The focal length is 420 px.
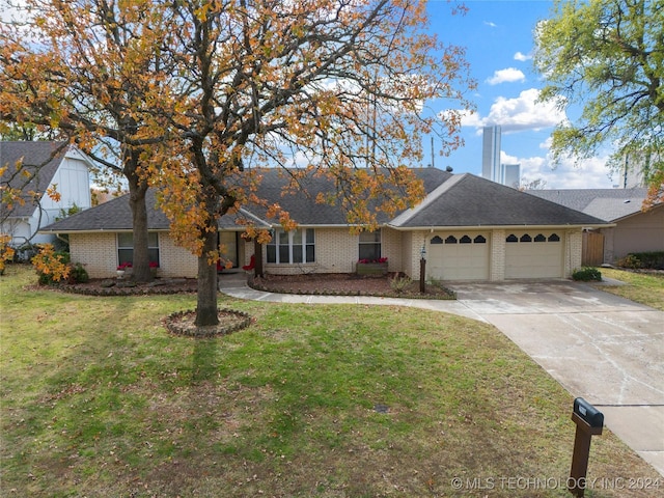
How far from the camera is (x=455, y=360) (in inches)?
326

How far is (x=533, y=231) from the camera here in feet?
56.4

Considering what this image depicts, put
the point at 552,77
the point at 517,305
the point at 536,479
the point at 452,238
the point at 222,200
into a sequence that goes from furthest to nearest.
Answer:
the point at 552,77
the point at 452,238
the point at 517,305
the point at 222,200
the point at 536,479

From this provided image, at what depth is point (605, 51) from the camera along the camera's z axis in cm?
1823

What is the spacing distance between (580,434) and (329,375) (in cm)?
406

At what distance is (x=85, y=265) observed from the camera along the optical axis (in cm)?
1667

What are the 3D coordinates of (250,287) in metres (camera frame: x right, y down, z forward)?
(-2.96, 1.42, 15.15)

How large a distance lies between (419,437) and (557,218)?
46.6 feet

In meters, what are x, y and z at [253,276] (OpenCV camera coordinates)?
(-3.12, 1.10, 16.61)

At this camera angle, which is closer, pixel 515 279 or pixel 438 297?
pixel 438 297

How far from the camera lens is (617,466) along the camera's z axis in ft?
17.0

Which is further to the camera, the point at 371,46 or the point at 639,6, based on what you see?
the point at 639,6

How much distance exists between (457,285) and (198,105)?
11.6 m

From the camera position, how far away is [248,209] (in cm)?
1809

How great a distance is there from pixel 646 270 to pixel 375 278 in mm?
14332

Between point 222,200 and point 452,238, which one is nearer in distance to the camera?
point 222,200

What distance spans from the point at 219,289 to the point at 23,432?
915cm

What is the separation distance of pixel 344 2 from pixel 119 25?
433cm

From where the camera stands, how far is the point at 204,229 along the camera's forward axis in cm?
961

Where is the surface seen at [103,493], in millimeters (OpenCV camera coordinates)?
(-2504, 2674, 4559)

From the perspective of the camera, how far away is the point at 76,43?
8.89 m

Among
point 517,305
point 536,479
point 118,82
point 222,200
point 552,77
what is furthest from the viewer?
point 552,77

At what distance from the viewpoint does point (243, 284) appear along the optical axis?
15.7m
